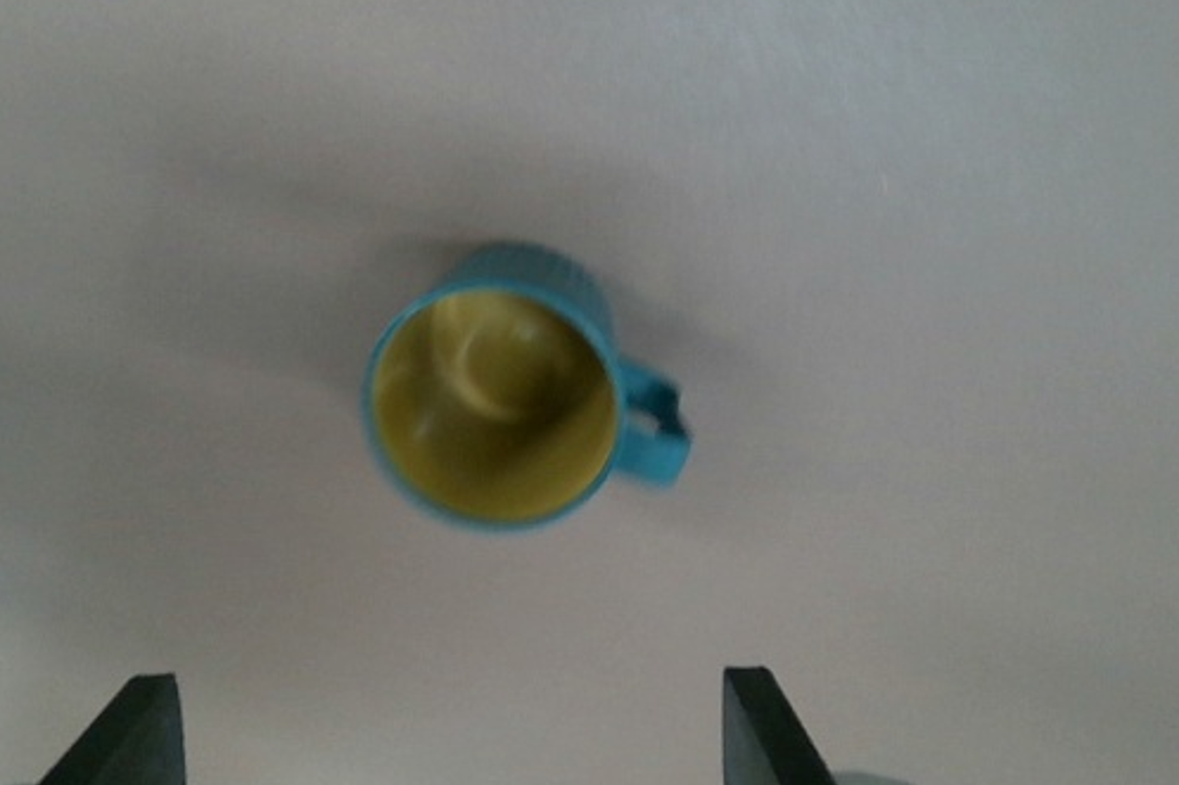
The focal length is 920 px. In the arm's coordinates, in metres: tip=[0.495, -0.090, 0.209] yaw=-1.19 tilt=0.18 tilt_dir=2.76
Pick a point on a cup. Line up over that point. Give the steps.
Cup: pixel (496, 413)
Going straight down, the gripper lands at: (543, 380)
Gap right in the image ≈ -0.018 m
Gap up in the image ≈ -0.013 m
Image right, in the arm's axes = (cos(yaw), sin(yaw)) = (cos(-1.19), sin(-1.19)) = (0.372, -0.928)
Image up, in the arm's axes = (-sin(yaw), cos(yaw)) = (0.928, 0.372)
Move = gap right × image right + gap up × image up = -0.018 × (0.372, -0.928) + (-0.013) × (0.928, 0.372) = (-0.019, 0.012) m
Target = tip + move = (0.495, -0.090) + (-0.019, 0.012) = (0.476, -0.078) m
Length of the move = √((-0.019)² + 0.012²) = 0.022 m
Lined up to begin with (within 0.02 m)? 0.022 ≥ 0.02, so no
